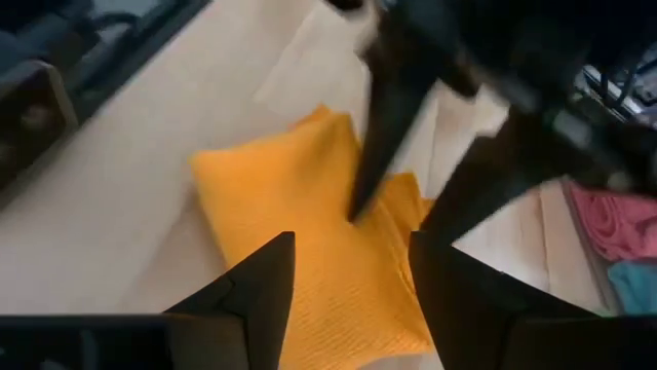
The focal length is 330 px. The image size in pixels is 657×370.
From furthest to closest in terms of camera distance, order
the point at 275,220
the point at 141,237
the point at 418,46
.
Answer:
the point at 275,220 → the point at 141,237 → the point at 418,46

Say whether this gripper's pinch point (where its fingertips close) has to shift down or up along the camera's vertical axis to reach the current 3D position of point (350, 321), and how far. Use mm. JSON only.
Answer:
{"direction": "down", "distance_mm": 49}

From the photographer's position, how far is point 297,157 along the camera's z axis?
7.44 inches

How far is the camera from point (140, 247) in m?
0.14

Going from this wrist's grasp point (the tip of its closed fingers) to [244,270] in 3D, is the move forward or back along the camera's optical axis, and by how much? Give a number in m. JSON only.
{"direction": "back", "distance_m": 0.034}

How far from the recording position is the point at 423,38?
11.8cm

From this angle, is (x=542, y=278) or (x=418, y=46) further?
(x=542, y=278)

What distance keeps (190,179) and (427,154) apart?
0.18 m

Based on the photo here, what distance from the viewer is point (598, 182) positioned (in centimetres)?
14.0

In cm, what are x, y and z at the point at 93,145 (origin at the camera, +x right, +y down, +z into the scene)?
(-10.7, -1.9, 15.3)

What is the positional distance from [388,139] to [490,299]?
8.2cm

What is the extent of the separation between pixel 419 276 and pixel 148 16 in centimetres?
20.7

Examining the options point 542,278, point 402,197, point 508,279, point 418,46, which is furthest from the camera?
point 542,278

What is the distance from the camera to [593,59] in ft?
0.40

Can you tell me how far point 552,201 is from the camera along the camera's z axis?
1.084ft

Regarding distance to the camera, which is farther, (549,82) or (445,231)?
(445,231)

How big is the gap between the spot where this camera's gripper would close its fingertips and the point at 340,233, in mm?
71

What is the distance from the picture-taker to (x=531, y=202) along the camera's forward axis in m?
0.31

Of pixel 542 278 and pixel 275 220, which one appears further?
pixel 542 278

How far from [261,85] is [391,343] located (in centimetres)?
17.0

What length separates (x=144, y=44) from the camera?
186 mm

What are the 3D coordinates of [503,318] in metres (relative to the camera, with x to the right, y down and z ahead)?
(0.033, 0.024, 0.060)

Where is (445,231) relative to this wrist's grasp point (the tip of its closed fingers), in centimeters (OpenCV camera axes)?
(4.3, 0.1, 3.9)

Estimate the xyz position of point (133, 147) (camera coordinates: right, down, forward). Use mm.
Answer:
(-93, -19, 161)

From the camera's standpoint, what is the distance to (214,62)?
8.05 inches

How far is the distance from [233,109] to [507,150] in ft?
0.48
